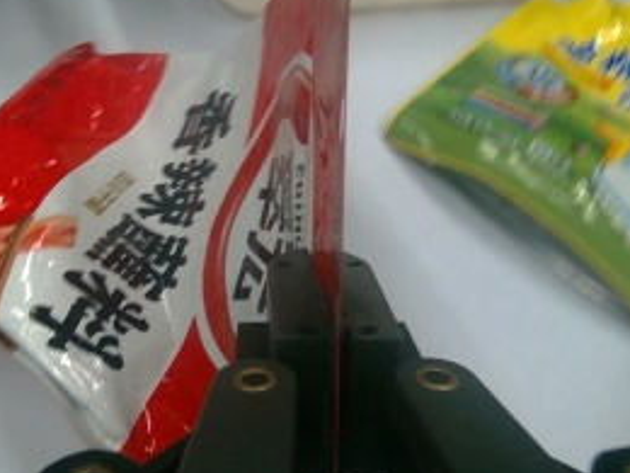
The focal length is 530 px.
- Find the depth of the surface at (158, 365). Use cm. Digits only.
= 13.7
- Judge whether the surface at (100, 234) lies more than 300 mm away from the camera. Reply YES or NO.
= NO.
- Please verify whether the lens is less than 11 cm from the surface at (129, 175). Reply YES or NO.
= NO.
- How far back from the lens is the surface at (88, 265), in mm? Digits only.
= 143
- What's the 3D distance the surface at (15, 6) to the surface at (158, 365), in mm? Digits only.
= 207
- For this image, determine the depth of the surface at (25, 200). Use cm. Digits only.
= 14.8
